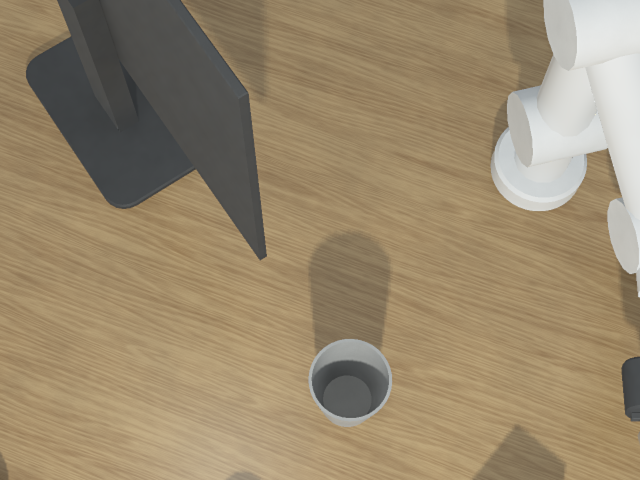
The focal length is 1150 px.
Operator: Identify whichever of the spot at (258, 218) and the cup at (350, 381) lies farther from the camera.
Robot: The cup at (350, 381)
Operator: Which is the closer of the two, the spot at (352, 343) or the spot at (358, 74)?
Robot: The spot at (352, 343)
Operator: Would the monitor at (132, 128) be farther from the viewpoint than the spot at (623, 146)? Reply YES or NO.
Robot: YES
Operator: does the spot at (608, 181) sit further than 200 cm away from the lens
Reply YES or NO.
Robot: NO
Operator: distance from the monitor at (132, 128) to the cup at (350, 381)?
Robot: 37.6 cm
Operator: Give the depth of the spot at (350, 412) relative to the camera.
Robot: 119.9 cm
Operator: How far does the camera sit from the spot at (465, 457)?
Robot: 118.9 cm
